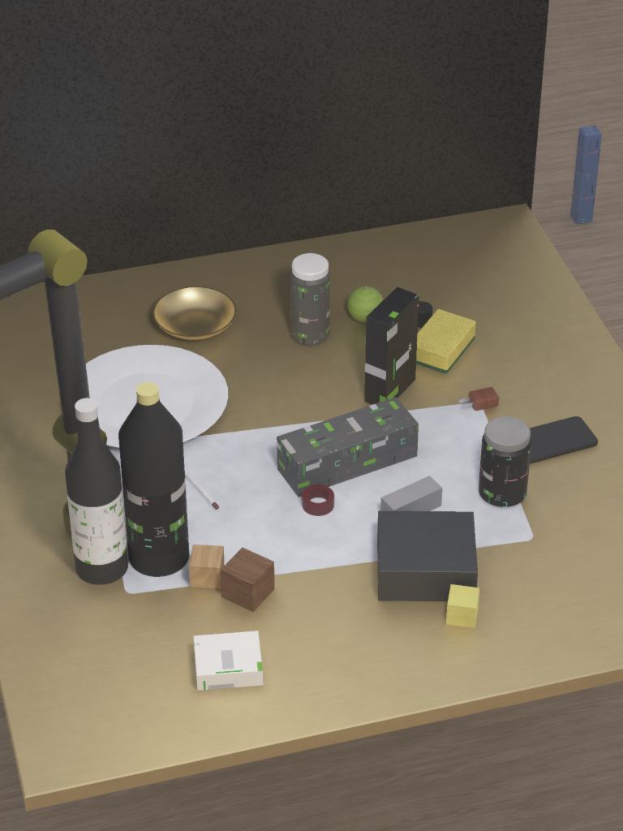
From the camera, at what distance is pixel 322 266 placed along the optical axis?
10.318ft

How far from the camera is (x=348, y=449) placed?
2934 millimetres

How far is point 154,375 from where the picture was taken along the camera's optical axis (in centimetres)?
316.1

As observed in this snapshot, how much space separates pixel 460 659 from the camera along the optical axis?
106.13 inches

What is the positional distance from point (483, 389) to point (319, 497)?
347mm

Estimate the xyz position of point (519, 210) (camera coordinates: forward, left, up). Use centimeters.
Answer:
(352.5, -37.2, 36.6)

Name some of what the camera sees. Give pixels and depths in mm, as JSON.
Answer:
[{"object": "bowl", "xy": [194, 312], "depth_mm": 3288}, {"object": "sponge", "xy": [444, 340], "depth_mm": 3178}]

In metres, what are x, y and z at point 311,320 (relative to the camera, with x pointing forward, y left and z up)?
(3.187, 0.001, 0.153)

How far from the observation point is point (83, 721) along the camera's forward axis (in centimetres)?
261.1

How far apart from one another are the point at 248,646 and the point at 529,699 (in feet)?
1.269

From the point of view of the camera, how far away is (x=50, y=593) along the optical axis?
9.162ft

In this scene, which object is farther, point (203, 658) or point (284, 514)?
point (284, 514)

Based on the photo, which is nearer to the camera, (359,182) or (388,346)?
(388,346)

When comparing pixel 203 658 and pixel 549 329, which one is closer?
pixel 203 658

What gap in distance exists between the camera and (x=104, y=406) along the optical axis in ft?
10.172

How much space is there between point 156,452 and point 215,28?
0.821m

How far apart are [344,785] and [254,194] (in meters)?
1.115

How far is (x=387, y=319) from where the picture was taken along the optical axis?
9.843ft
